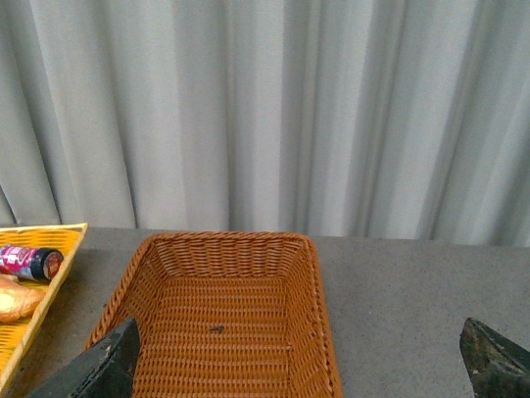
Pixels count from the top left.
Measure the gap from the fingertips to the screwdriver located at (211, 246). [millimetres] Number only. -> Can't see any screwdriver
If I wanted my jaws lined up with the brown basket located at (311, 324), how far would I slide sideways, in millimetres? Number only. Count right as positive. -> 47
